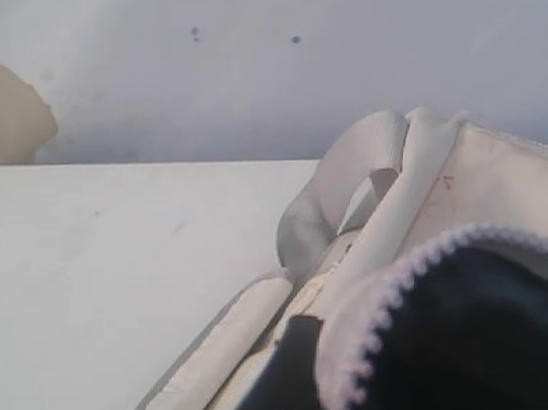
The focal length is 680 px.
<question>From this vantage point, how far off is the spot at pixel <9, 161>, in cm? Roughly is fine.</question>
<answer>49 cm</answer>
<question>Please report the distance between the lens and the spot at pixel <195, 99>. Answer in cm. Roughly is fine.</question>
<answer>48 cm</answer>
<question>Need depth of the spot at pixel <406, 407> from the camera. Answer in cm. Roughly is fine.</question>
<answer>9 cm</answer>
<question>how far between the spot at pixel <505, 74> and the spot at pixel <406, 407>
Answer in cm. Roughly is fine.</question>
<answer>47 cm</answer>
